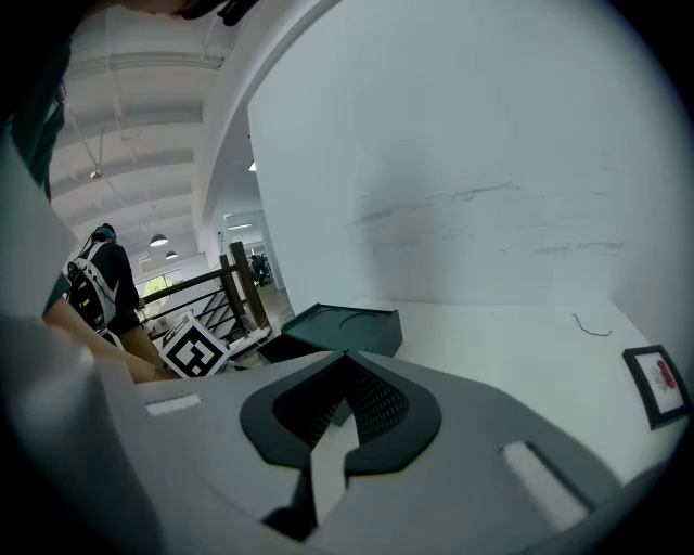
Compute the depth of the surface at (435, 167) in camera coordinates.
That's 33.1 centimeters.

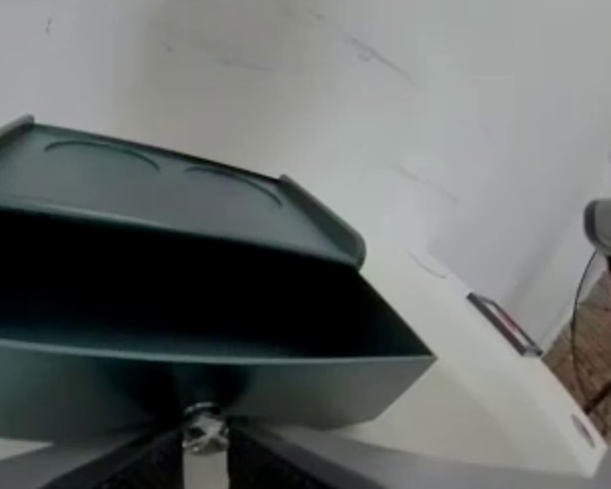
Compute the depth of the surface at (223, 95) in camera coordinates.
That's 39.7 centimeters.

